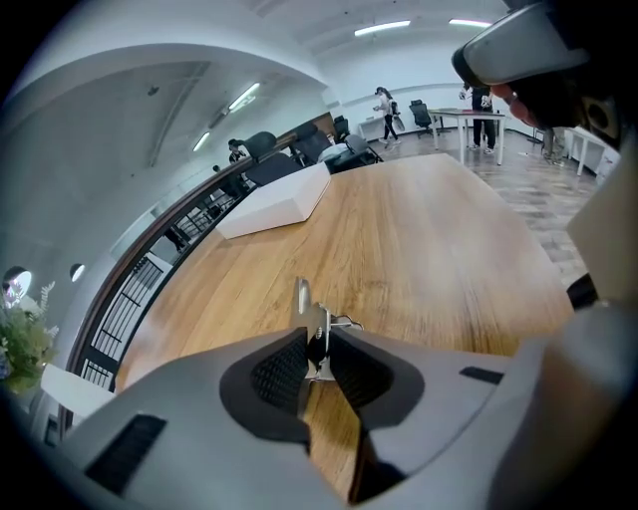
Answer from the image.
the spot at pixel (347, 172)-to-spot at pixel (334, 131) depth gap ... 362.4 cm
camera range to the spot at pixel (297, 277) ... 21.1 cm
depth excess of the spot at pixel (437, 284) over the spot at pixel (288, 357) ... 4.8 cm
viewer distance to the spot at pixel (422, 263) ... 14.9 cm
camera-to-spot at pixel (320, 117) distance ... 382.6 cm
